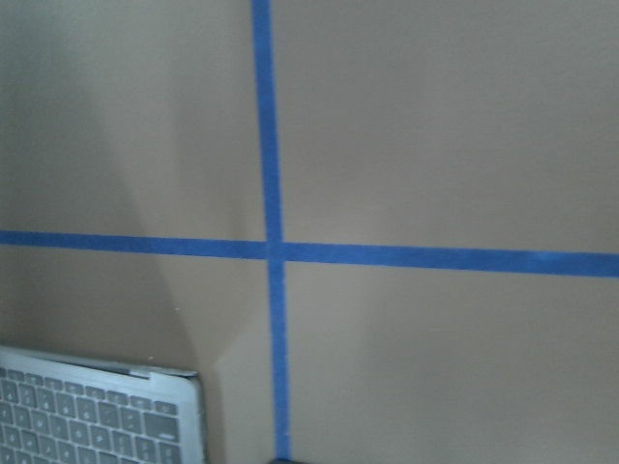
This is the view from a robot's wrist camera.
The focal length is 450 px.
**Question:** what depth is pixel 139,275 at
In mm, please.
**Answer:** 270 mm.

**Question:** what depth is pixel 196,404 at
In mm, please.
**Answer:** 263 mm.

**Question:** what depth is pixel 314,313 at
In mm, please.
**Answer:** 231 mm.

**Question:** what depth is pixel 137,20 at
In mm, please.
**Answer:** 237 mm.

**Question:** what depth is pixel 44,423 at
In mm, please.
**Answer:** 321 mm.

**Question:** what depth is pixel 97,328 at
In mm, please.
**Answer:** 292 mm.

